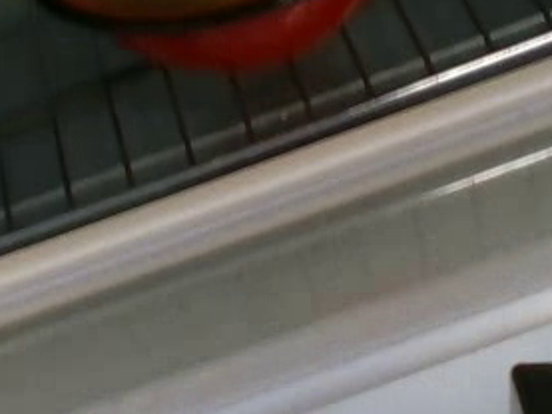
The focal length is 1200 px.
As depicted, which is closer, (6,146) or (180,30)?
(180,30)

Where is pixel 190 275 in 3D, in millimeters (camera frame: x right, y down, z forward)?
(-29, 23, 406)

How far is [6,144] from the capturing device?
48.1 centimetres

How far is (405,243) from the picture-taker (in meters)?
0.389

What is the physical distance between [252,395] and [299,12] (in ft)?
0.480

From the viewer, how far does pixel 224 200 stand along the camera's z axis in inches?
15.55

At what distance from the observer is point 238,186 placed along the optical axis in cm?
39.6

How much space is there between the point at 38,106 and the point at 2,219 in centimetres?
5.6

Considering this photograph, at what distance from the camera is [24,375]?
400 millimetres

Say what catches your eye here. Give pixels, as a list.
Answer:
- door glass [403,271]

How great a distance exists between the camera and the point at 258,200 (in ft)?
1.298

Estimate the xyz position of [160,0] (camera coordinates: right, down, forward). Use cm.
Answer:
(-4.0, -7.2, 42.3)

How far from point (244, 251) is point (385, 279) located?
0.051m

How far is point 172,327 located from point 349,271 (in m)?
0.061

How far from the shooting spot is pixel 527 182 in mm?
391

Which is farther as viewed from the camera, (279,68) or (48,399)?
(279,68)

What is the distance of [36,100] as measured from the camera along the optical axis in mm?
492
